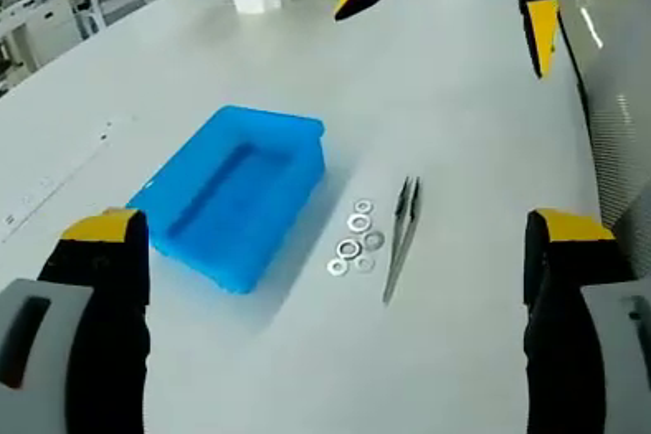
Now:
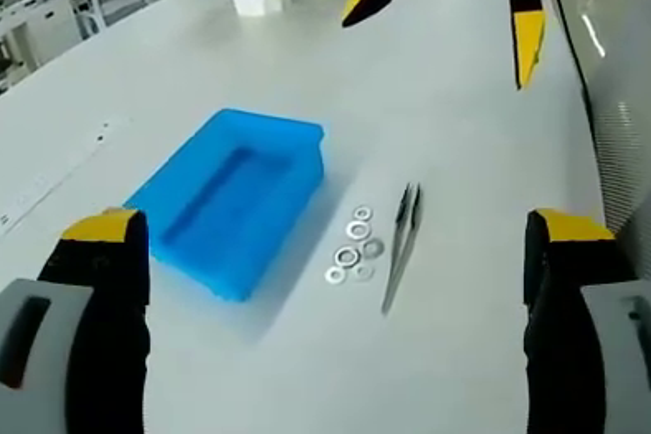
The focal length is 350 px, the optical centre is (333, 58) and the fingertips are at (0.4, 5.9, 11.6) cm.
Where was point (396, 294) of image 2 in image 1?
[397, 284]
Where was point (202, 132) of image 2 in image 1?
[205, 129]
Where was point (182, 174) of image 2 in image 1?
[187, 170]
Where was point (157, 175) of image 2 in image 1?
[162, 172]
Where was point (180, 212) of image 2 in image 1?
[186, 206]
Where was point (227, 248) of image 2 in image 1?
[231, 241]
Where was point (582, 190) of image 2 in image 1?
[579, 188]
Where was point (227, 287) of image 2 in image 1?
[231, 280]
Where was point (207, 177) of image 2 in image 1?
[211, 172]
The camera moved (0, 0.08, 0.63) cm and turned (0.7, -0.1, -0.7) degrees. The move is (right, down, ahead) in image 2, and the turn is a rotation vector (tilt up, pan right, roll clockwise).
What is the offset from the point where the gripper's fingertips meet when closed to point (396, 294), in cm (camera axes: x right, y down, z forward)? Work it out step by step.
Match in image 1: (397, 284)
Lens distortion: too large to triangulate
Depth ~ 19.8 cm
Right of the camera ~ 4.3 cm
Down from the camera ~ 16.3 cm
From the fingertips = (right, down, depth) - fingertips = (4.3, 16.3, 19.8) - (0.4, 5.9, 11.6) = (3.9, 10.4, 8.2) cm
Between the fingers? no
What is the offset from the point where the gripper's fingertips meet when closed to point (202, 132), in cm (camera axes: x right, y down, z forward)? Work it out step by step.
Match in image 1: (205, 129)
Lens distortion: small
With the camera's turn undone = (205, 129) rotated by (-0.7, 0.1, 0.7) degrees = (204, 132)
Shift in x = 204 - 202 = 2 px, too small to triangulate
Depth ~ 31.7 cm
Right of the camera ~ -12.8 cm
Down from the camera ~ 7.2 cm
From the fingertips = (right, down, depth) - fingertips = (-12.8, 7.2, 31.7) - (0.4, 5.9, 11.6) = (-13.2, 1.3, 20.1) cm
Between the fingers? no
